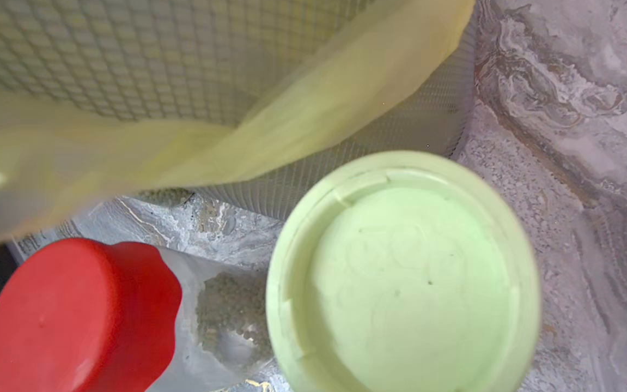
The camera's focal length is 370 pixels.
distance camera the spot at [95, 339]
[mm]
About 149 mm from the camera.
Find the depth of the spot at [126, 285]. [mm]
Around 159 mm.
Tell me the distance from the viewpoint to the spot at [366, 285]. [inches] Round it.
I'd estimate 4 in.
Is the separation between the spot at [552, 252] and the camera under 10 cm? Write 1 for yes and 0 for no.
0
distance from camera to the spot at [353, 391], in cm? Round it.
It's roughly 10 cm from the lens.
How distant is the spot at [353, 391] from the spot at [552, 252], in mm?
roughly 169 mm
